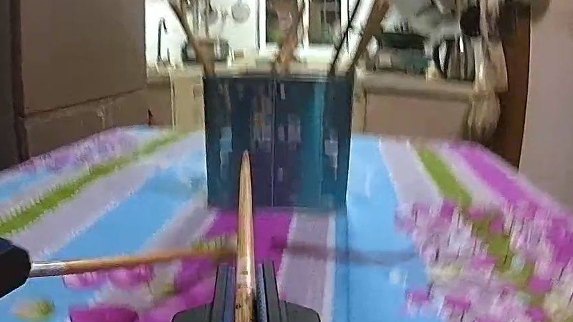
To turn away from the floral cloth @ (446, 266), should the wrist camera pan right or left?
left
If this photo were printed and then turned round through a half circle, which side would the floral cloth @ (446, 266) be on, right or left?
left
